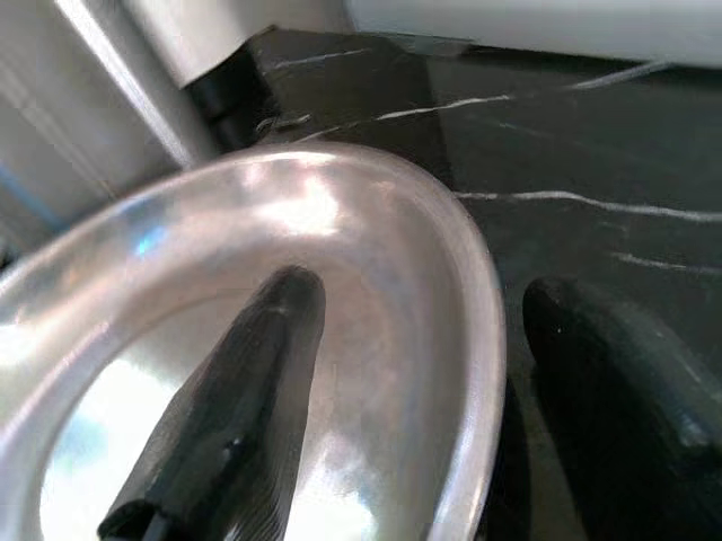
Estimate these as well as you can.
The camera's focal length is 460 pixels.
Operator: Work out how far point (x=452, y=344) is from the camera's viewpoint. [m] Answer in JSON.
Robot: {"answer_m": 0.101}
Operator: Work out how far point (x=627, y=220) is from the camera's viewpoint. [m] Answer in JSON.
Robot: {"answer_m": 0.138}
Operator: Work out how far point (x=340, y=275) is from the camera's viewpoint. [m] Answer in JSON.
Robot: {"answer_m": 0.157}
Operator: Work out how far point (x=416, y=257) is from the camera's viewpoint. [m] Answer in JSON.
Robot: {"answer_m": 0.129}
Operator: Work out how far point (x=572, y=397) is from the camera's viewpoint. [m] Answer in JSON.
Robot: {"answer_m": 0.081}
